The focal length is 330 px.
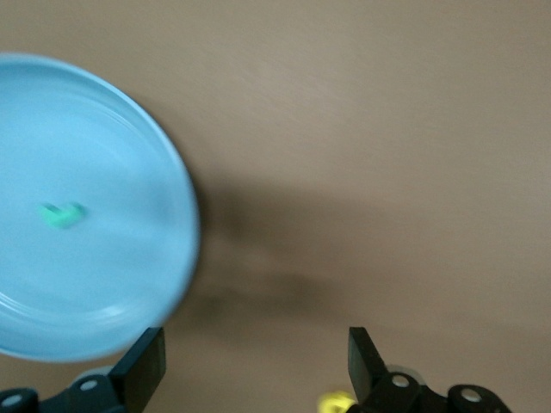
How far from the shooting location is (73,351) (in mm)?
232

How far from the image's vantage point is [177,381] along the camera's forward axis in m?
0.27

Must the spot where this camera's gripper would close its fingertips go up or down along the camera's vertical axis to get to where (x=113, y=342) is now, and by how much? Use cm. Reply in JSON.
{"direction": "down", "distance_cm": 3.0}

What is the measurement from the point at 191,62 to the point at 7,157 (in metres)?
0.14

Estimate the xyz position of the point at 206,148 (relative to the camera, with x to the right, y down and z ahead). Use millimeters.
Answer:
(-50, -43, 231)

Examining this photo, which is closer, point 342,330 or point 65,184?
point 65,184

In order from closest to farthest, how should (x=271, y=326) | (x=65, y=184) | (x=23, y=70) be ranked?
(x=23, y=70) < (x=65, y=184) < (x=271, y=326)

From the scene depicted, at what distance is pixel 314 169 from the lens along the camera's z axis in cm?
23.6

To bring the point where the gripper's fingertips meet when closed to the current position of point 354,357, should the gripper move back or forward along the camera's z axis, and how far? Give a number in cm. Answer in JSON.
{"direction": "back", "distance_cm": 2.8}

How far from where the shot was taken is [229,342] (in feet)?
0.86

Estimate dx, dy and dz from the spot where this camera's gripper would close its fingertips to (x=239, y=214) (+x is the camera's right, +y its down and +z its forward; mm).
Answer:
(-17, -59, 77)

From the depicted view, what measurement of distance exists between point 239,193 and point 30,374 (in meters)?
0.22

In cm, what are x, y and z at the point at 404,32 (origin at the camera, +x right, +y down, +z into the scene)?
(8.3, -11.8, 21.9)

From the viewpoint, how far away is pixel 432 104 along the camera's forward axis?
0.23 m

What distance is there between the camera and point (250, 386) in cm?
27.0

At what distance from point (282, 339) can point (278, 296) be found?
0.121 ft

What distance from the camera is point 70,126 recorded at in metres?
0.22

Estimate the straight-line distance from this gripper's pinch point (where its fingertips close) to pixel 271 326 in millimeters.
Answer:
99

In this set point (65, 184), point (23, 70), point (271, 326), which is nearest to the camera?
point (23, 70)

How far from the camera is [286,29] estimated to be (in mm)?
217

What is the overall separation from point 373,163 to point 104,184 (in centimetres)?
18.8

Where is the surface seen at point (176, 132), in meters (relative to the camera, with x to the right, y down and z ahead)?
(-0.069, -0.053, 0.228)

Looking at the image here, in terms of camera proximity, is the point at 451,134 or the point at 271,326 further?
the point at 271,326

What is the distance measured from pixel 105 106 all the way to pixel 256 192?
0.374 ft

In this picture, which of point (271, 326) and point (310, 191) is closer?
point (310, 191)

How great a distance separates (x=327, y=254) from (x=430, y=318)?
0.10m

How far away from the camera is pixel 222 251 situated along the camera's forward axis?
0.808ft
